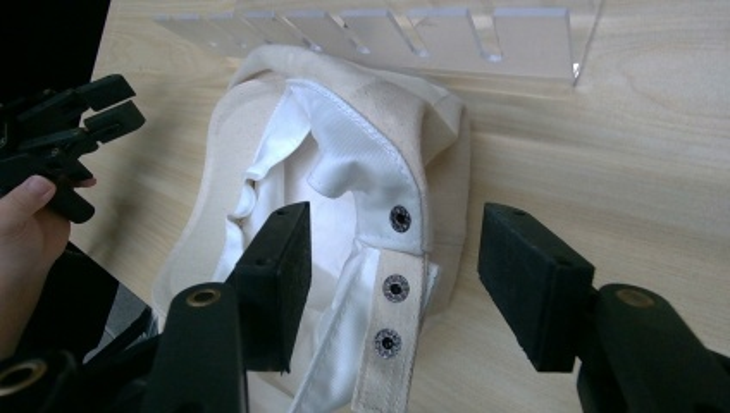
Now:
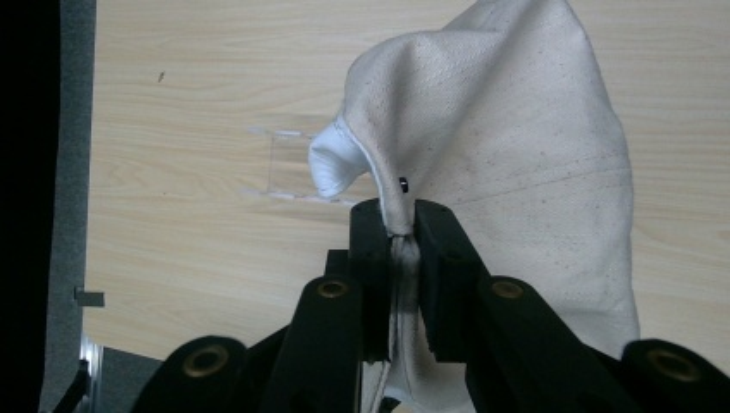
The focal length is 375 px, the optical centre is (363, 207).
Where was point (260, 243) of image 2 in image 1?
[202, 127]
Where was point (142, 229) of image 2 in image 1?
hidden
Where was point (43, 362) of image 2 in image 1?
[119, 288]
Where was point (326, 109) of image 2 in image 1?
out of view
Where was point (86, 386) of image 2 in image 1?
[148, 323]
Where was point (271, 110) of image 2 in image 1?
out of view
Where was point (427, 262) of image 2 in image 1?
on the gripper
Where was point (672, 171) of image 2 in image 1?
out of view
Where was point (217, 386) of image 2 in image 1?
on the gripper
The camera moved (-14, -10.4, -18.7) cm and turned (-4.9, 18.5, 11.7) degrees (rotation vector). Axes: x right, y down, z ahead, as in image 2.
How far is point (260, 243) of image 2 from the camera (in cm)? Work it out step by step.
Match in image 1: (202, 127)
Lens distortion: small
Corrected for the turn = (202, 127) rotated by (4.9, -18.5, -11.7) degrees = (1, 127)
Parallax in x = 1 - 260 = -259 px
Pixels from centre = 1 - 363 = -362 px
Depth = (focal length × move right - pixels from centre × move ahead) / parallax = (375 × (-14) - (-362) × (-18.7)) / (-259) = (-5250 - 6769.4) / (-259) = -12019.4 / (-259) = 46.4 cm
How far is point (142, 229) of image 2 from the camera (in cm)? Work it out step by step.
Match in image 1: hidden, so can't triangulate
Depth by eye ≈ 50.4 cm
